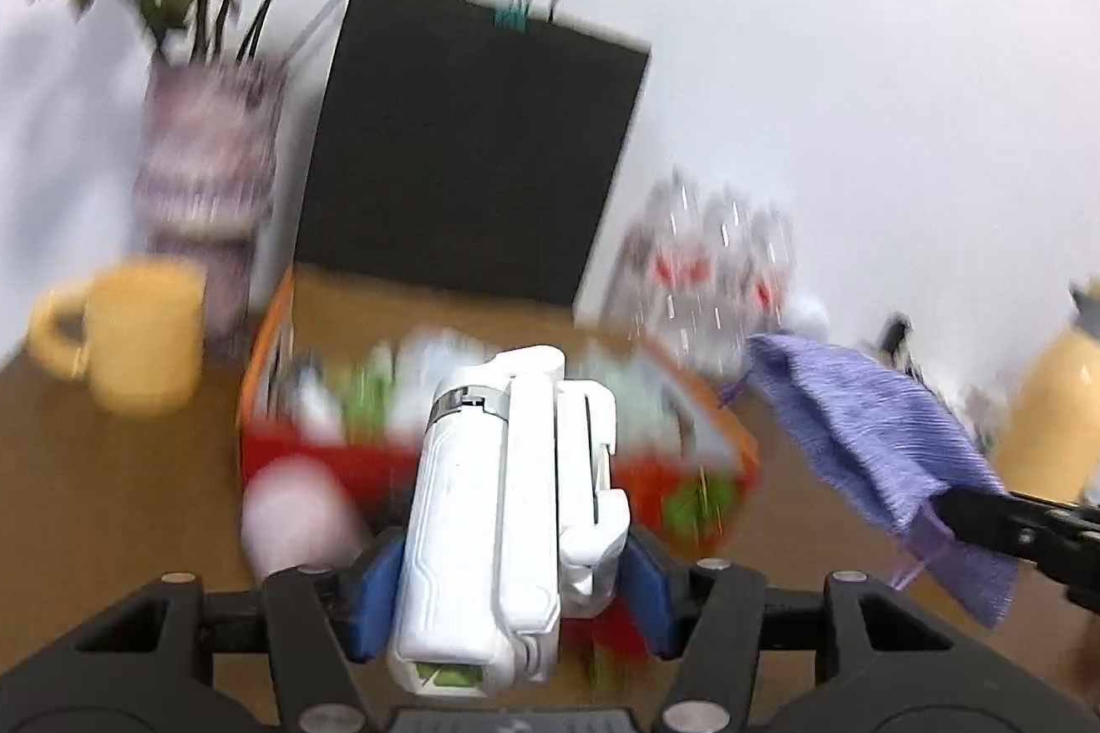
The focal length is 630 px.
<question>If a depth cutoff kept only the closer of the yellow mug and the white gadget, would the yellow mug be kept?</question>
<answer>No</answer>
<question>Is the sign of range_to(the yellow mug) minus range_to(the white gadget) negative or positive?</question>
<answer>Positive</answer>
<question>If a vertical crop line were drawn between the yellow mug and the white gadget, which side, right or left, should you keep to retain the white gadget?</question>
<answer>Right</answer>
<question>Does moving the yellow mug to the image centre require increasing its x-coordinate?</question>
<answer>Yes</answer>
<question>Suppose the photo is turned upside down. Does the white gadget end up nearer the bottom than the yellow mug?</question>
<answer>No</answer>
